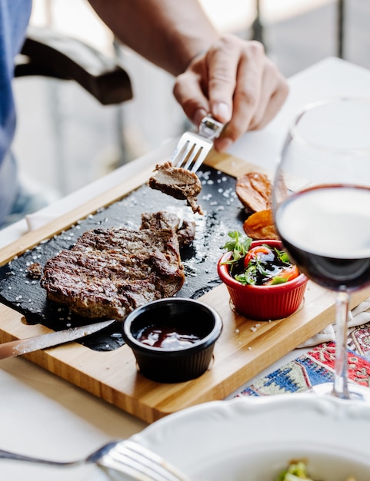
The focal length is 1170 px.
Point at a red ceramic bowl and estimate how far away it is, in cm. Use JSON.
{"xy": [263, 294], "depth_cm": 95.2}
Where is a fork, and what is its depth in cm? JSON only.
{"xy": [196, 144], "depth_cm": 112.1}
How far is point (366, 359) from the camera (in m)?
0.933
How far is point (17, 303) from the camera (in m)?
1.020
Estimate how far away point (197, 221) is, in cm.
111.8
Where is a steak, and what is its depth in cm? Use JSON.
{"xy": [116, 270], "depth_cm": 101.3}
